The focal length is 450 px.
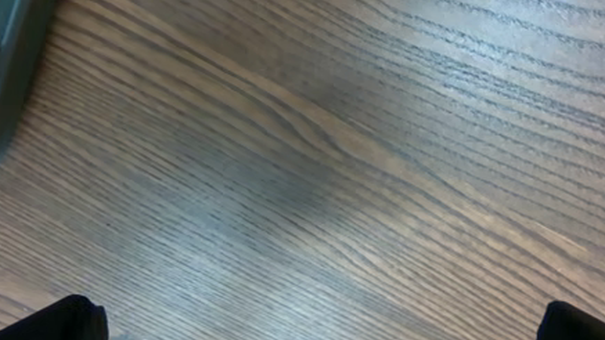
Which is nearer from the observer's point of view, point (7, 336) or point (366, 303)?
point (7, 336)

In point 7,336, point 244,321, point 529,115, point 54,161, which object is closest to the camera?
point 7,336

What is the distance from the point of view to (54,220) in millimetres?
230

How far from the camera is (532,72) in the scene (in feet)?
0.615

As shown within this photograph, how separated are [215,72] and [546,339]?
0.160 m

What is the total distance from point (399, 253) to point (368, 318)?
0.041 meters

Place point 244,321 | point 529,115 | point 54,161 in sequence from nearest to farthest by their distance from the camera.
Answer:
point 529,115, point 54,161, point 244,321

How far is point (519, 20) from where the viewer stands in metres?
0.181

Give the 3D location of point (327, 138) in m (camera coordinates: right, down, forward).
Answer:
(0.011, -0.014, 0.204)

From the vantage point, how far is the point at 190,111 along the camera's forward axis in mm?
206

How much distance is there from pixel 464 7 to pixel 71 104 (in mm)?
180

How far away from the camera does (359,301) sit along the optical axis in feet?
0.755

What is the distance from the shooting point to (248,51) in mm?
195

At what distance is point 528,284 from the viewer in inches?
8.61

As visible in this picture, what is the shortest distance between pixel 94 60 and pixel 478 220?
0.626ft

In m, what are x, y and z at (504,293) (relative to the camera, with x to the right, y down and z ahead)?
(0.101, 0.062, 0.221)

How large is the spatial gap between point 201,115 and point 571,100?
0.163 metres

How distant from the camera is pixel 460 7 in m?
0.182

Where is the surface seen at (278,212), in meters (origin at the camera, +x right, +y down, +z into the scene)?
(-0.011, 0.020, 0.218)

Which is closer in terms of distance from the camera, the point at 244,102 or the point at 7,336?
the point at 7,336

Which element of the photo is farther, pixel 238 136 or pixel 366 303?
pixel 366 303

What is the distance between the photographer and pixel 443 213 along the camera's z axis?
21.1cm

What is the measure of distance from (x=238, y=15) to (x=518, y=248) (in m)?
0.168
